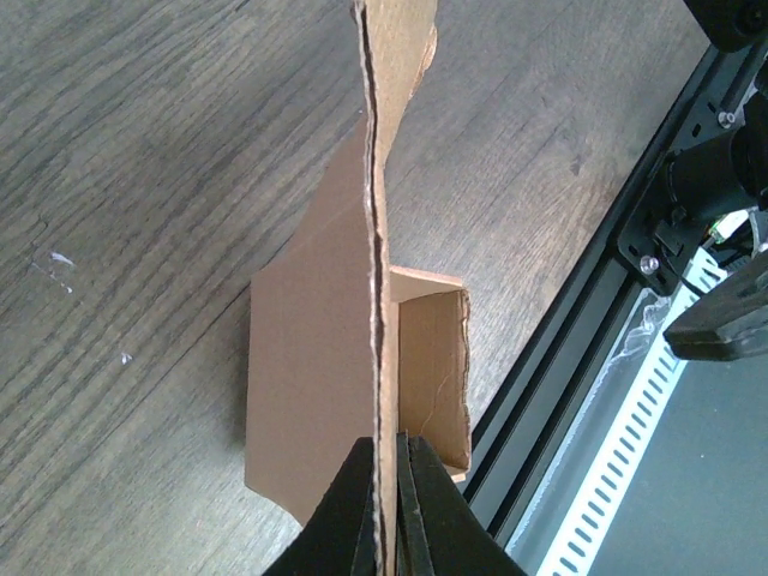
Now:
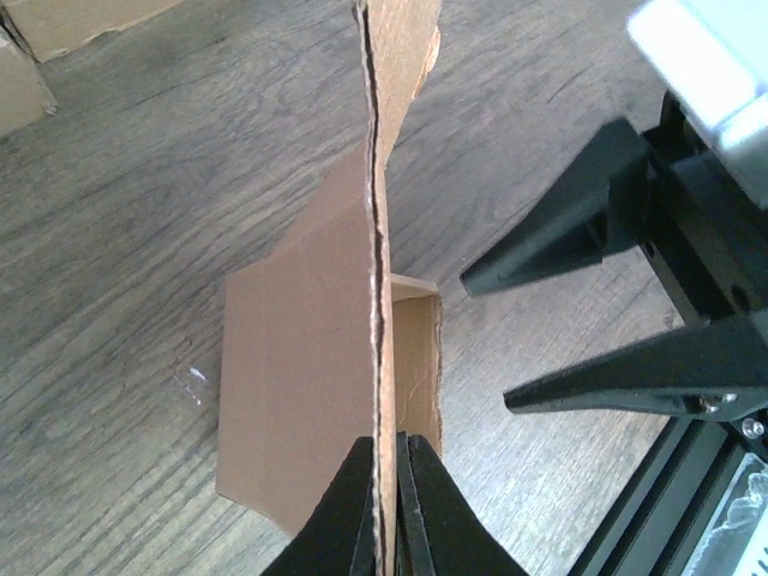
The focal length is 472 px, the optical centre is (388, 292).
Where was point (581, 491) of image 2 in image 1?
[494, 339]
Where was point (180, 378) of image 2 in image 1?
[41, 265]
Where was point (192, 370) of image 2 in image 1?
[54, 255]
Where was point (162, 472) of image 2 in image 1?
[38, 369]
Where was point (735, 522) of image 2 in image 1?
[631, 349]
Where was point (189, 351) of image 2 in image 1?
[45, 234]
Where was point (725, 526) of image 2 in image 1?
[622, 354]
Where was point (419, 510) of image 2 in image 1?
on the gripper
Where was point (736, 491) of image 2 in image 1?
[633, 322]
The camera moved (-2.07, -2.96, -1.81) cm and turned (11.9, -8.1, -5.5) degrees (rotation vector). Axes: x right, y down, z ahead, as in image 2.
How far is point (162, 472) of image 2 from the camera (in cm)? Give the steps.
Match in image 1: (38, 369)
Lens distortion: small
With the camera's turn undone = (38, 369) rotated by (-11.9, 8.1, 5.5) degrees = (109, 432)
Shift in x = 109 - 162 = -53 px
Pixels from centre = 109 - 388 = -279 px
Depth = (focal length · move right - pixels from centre · move ahead) / shift = (472 · (-2.07) - (-279) · (-1.81)) / (-53) = (-977.04 - 504.99) / (-53) = -1482.03 / (-53) = 28.0 cm
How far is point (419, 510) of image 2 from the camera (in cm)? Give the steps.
Match in image 1: it moves with the camera, so can't triangulate
Depth ≈ 6.3 cm
